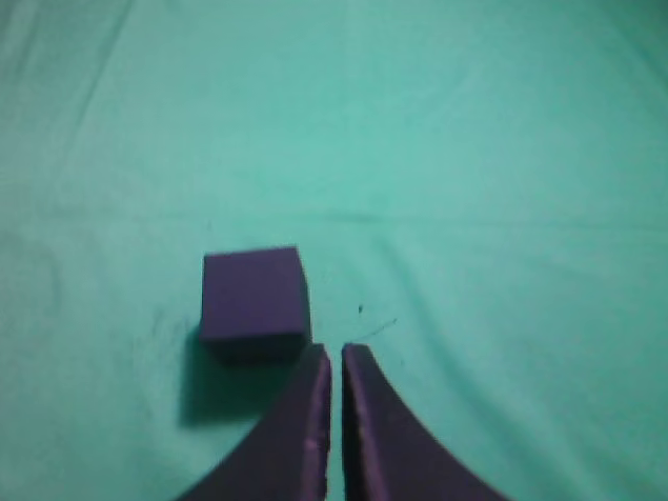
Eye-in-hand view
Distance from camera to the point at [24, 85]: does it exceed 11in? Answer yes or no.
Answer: yes
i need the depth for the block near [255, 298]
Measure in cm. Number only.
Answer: 30
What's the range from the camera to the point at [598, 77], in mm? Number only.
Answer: 444
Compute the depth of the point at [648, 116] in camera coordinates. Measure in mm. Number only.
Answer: 414
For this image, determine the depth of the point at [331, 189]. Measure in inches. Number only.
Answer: 16
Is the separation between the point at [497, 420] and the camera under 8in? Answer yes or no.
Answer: no
